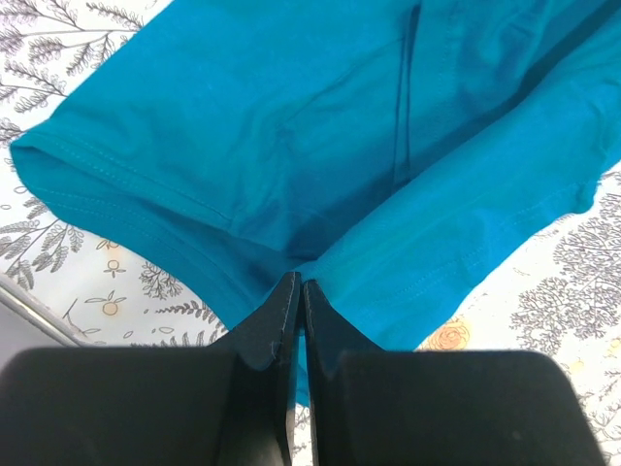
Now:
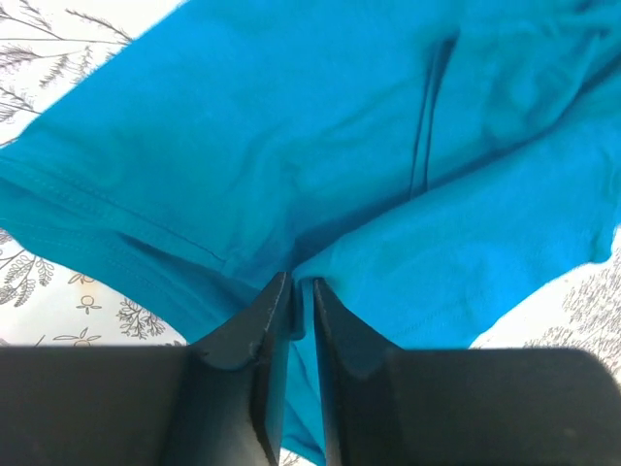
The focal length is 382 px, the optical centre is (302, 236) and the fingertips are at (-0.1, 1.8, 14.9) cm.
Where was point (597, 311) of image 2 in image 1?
[589, 261]
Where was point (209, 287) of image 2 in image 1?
[219, 245]
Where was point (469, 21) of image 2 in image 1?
out of view
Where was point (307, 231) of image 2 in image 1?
[303, 188]
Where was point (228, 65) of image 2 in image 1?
[226, 42]
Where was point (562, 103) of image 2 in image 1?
[527, 55]
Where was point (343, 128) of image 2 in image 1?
[329, 94]
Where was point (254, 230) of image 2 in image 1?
[257, 189]
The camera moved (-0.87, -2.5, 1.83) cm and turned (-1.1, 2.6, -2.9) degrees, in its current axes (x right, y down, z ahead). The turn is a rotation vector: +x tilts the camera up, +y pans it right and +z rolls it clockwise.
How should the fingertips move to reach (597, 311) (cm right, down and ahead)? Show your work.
Match in image 1: (589, 261)
Lens distortion: small
Without the rotation = (589, 261) rotated by (1.1, -2.6, 2.9) degrees = (561, 267)
Shift in y = 267 - 311 = -44 px
Pixels from centre = 267 - 236 = 31 px
Depth = (focal length × move down - pixels from centre × move ahead) / shift = (382 × (-2.5) - 31 × 1.83) / (-44) = (-955 - 56.73) / (-44) = -1011.73 / (-44) = 23.0 cm
Right of the camera ≈ 18.0 cm
Down from the camera ≈ 4.6 cm
From the fingertips = (right, down, depth) - fingertips = (18.0, 4.6, 23.0) - (-0.1, 1.8, 14.9) = (18.1, 2.8, 8.1) cm
Between the fingers? no
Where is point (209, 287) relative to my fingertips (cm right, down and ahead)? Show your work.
Match in image 1: (219, 245)
Lens distortion: small
Without the rotation = (219, 245) rotated by (1.1, -2.6, 2.9) degrees = (201, 233)
Shift in y = 233 - 287 = -54 px
Pixels from centre = 233 - 236 = -3 px
Depth = (focal length × move down - pixels from centre × move ahead) / shift = (382 × (-2.5) - (-3) × 1.83) / (-54) = (-955 - (-5.49)) / (-54) = -949.51 / (-54) = 17.6 cm
Right of the camera = (x - centre x) × depth / focal length = (209 - 302) × 17.6 / 382 = -4.3 cm
Down from the camera = (y - centre y) × depth / focal length = (287 - 236) × 17.6 / 382 = 2.3 cm
From the fingertips = (right, down, depth) - fingertips = (-4.3, 2.3, 17.6) - (-0.1, 1.8, 14.9) = (-4.2, 0.5, 2.7) cm
Between the fingers? no
